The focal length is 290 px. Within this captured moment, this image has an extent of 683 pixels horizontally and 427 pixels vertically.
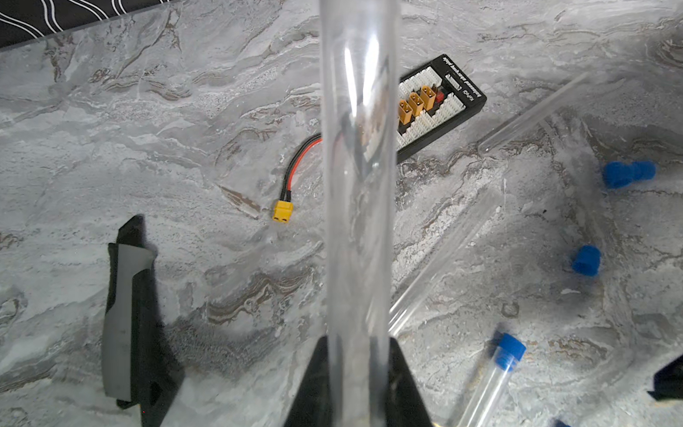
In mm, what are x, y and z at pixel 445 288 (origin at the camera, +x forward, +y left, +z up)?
(233, -84, -55)

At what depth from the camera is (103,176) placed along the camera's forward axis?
0.296 metres

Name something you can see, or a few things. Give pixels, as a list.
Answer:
- clear test tube [360, 146]

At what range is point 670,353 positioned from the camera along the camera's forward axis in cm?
20.4

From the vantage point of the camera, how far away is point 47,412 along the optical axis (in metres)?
0.234

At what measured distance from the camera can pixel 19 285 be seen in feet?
0.875

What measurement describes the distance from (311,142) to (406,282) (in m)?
0.151

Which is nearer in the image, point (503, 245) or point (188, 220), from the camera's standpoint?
point (503, 245)

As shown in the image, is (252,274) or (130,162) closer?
(252,274)

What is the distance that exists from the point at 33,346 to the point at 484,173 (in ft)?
1.274

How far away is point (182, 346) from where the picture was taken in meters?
0.239

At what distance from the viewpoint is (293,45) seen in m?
0.337

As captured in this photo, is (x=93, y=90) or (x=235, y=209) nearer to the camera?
(x=235, y=209)

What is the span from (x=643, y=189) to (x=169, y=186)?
43.5 cm

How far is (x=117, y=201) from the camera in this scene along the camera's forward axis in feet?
0.937

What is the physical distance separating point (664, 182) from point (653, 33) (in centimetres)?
19.1

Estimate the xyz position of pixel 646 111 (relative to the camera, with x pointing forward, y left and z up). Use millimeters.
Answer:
(268, -310, 97)

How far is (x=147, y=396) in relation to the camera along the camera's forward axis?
0.692 ft
